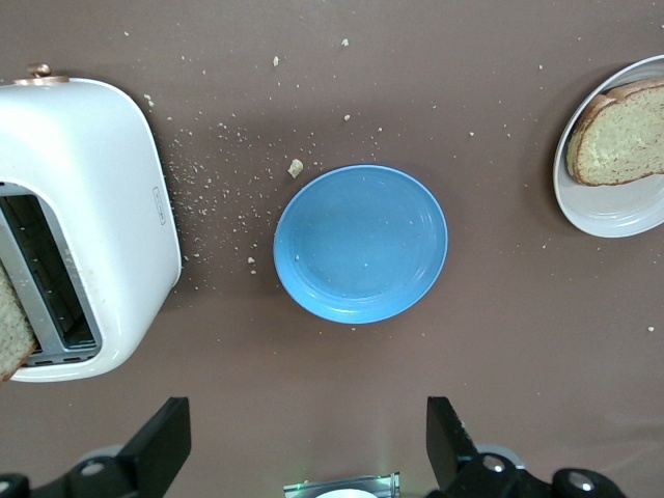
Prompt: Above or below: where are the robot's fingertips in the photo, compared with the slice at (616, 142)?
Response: below

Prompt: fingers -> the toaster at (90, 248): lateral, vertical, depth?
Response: 6.4 inches to the left, then 2.2 inches up, then 4.8 inches forward

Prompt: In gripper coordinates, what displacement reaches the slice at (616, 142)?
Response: 12.1 inches to the right, then 6.2 inches up, then 10.8 inches forward

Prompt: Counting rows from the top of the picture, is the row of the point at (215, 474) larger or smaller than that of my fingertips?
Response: larger

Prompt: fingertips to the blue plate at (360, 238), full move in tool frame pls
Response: 1.5 inches to the right, then 2.1 inches up, then 12.2 inches forward

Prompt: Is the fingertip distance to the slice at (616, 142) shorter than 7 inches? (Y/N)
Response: N

